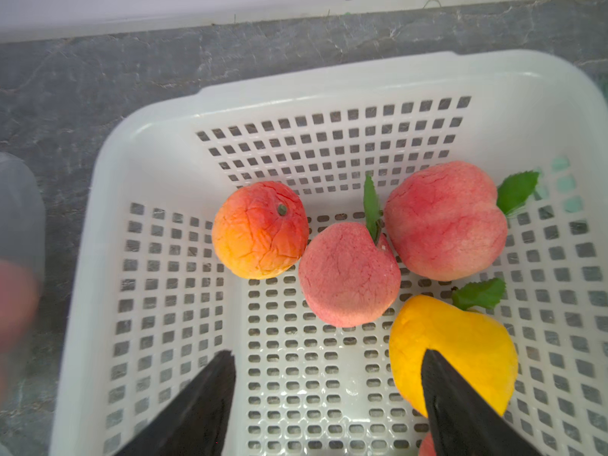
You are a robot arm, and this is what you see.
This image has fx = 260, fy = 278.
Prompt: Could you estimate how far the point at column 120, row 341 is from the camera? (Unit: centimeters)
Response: 15 cm.

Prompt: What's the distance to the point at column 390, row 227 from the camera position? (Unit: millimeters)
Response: About 174 mm from the camera.

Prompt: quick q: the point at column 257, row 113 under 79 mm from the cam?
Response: No.

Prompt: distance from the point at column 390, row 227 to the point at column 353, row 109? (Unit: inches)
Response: 3 in or so.

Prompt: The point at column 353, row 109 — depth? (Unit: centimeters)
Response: I'd estimate 14 cm.

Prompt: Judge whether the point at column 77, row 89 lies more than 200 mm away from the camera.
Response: Yes.

